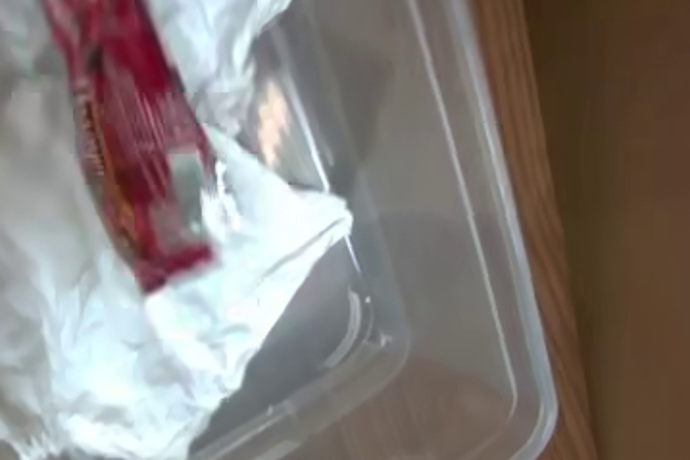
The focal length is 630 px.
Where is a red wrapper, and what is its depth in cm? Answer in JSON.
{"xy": [131, 133], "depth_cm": 21.7}
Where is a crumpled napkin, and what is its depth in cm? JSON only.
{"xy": [85, 355], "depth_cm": 24.4}
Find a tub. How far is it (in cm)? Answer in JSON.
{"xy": [487, 355], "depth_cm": 25.0}
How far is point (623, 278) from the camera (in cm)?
33.6
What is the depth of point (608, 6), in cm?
27.4
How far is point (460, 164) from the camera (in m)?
0.210
